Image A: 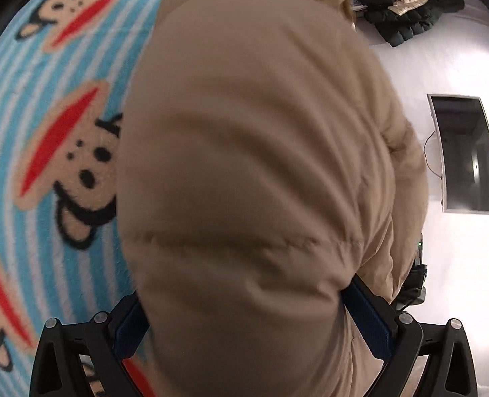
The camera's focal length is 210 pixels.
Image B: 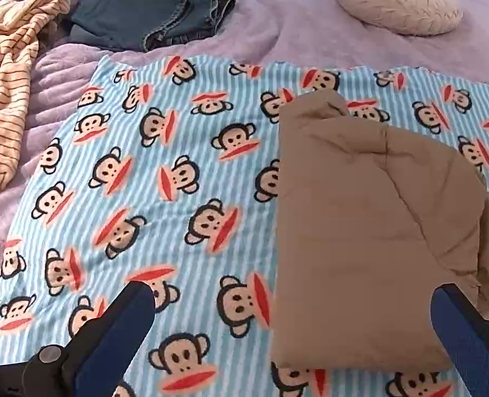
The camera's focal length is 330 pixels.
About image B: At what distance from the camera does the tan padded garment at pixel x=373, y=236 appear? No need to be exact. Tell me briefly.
Its depth is about 32 cm.
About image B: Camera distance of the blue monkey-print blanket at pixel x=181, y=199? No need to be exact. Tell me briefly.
49 cm from the camera.
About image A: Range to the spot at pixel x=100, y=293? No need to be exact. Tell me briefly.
Maybe 9 cm.
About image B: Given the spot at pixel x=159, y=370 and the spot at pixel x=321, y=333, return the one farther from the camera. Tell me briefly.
the spot at pixel x=159, y=370
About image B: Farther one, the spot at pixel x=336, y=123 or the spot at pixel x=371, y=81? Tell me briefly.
The spot at pixel x=371, y=81 is further away.
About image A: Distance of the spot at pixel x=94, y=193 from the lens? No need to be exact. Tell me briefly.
I'd say 9 cm.
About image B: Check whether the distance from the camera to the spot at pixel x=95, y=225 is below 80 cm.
yes
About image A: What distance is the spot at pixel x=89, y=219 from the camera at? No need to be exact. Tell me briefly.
Approximately 9 cm.
